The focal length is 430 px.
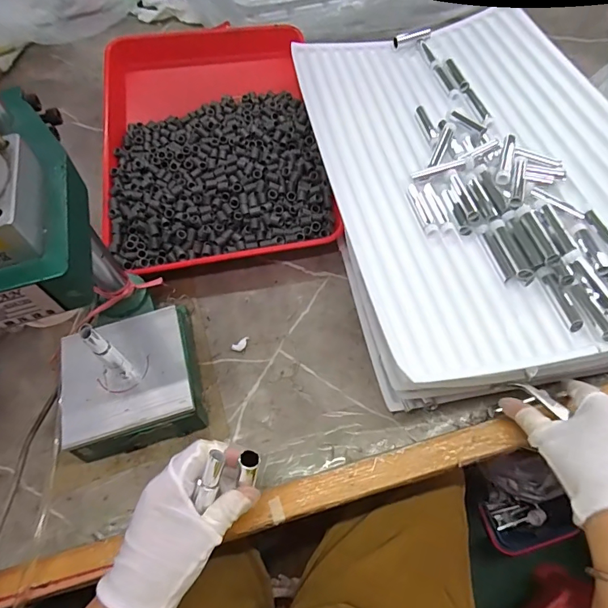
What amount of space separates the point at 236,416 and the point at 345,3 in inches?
28.30

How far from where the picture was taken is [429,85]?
0.552 metres

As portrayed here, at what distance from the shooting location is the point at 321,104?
530 mm

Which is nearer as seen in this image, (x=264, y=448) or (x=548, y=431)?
(x=548, y=431)

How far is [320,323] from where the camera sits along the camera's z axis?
49.6 cm

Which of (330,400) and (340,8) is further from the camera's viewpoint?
(340,8)

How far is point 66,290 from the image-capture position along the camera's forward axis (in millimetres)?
235

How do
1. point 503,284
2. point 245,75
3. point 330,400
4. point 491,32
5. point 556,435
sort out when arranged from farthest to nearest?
1. point 245,75
2. point 491,32
3. point 330,400
4. point 503,284
5. point 556,435

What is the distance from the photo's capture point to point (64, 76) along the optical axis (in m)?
0.814

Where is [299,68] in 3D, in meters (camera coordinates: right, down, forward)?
(-0.006, -0.311, 0.567)

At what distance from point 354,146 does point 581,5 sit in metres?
0.639

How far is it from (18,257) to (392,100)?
473mm

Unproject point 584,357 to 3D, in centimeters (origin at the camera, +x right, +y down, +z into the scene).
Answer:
(23.6, 4.5, 36.0)

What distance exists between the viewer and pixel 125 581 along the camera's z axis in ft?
0.965

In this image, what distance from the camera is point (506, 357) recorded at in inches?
14.30

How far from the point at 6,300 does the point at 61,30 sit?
2.692 feet

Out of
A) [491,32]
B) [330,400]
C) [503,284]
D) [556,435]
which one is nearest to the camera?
[556,435]

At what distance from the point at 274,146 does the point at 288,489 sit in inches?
16.64

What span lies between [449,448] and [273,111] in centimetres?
49.8

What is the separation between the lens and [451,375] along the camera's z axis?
349 millimetres

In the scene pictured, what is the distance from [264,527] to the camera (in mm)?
369

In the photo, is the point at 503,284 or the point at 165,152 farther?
the point at 165,152

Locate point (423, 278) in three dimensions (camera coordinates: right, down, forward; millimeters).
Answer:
(112, -24, 403)
